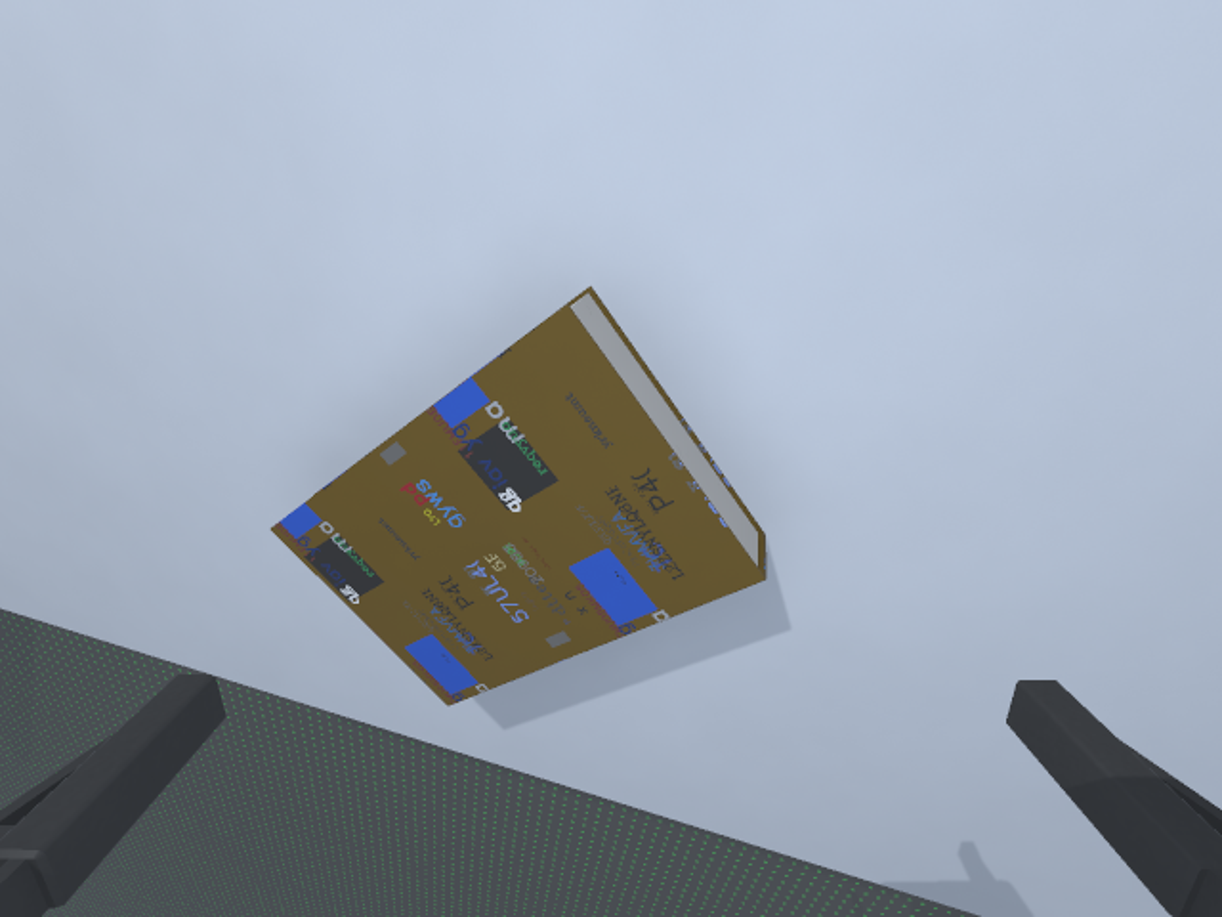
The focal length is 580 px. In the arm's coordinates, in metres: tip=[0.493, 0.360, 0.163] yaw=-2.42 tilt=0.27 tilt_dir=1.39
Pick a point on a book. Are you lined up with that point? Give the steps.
Book: pixel (531, 514)
Spot straight below the gripper: (701, 359)
Gap right in the picture ≈ -0.058 m
Gap up in the picture ≈ -0.055 m
Picture right, in the arm's axes = (cos(yaw), sin(yaw)) = (cos(-2.42), sin(-2.42)) = (-0.751, -0.661)
Picture up, in the arm's axes = (-sin(yaw), cos(yaw)) = (0.661, -0.751)
Move = gap right · picture right + gap up · picture up = -0.058 · (-0.751, -0.661) + (-0.055) · (0.661, -0.751) = (0.007, 0.080) m
Target = tip + move = (0.493, 0.360) + (0.007, 0.080) = (0.500, 0.440) m
Distance to move = √(0.007² + 0.080²) = 0.080 m
Lined up (within 0.02 m)? 0.080 ≥ 0.02, so no
